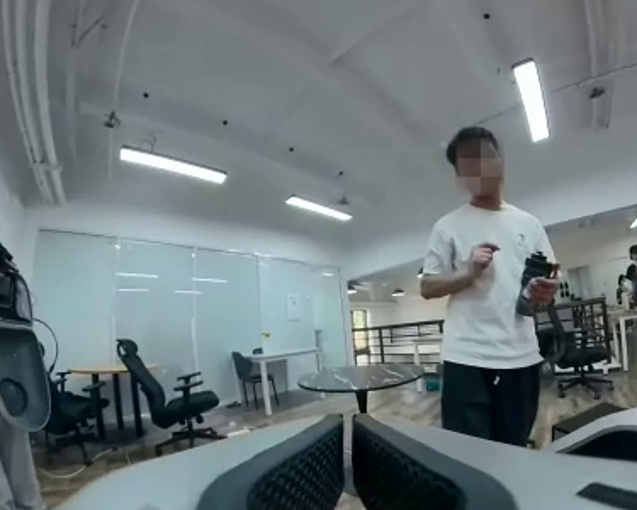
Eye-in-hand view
Distance of the point at (209, 90) from the lens, in m?

2.74 m

How much depth separates the point at (503, 269) from the point at (257, 345), in m?

3.11 m

Is the point at (359, 279) or is the point at (394, 179) the farther one from the camera?

The point at (359, 279)

